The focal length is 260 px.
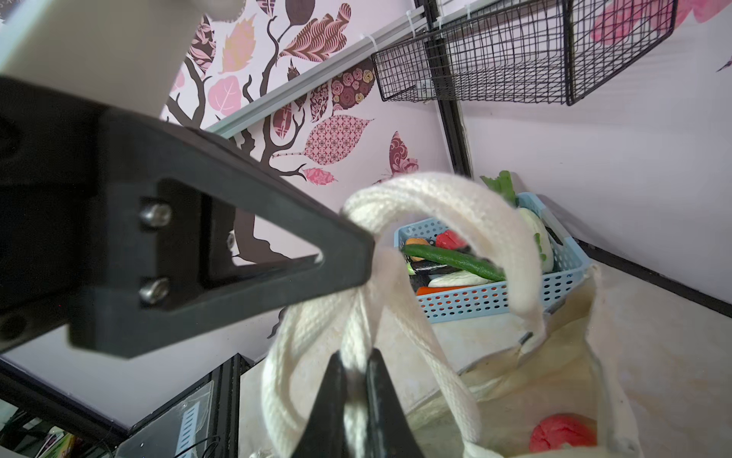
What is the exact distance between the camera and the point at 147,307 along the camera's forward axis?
2.89 inches

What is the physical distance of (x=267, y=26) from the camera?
0.460 meters

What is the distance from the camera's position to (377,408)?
6.6cm

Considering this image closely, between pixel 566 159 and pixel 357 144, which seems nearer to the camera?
pixel 566 159

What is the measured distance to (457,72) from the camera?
1.786 feet

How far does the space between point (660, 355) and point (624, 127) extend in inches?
11.37

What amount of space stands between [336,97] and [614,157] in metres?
0.487

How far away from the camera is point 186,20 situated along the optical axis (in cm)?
9.2

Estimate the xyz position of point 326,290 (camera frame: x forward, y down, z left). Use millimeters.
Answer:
(82, 22, 9)

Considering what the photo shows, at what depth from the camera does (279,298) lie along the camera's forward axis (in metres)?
0.080

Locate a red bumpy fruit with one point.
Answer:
(562,434)

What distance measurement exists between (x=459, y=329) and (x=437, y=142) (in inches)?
16.70

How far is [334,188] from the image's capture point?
0.601m

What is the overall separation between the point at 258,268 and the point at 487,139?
2.077 ft

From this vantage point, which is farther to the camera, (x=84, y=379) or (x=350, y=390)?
(x=84, y=379)

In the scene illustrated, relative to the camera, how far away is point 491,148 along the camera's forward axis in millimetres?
599

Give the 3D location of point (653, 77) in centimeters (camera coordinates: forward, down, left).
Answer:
(32.0, -16.2, -37.3)

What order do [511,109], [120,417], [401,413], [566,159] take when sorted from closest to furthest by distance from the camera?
[401,413]
[566,159]
[511,109]
[120,417]
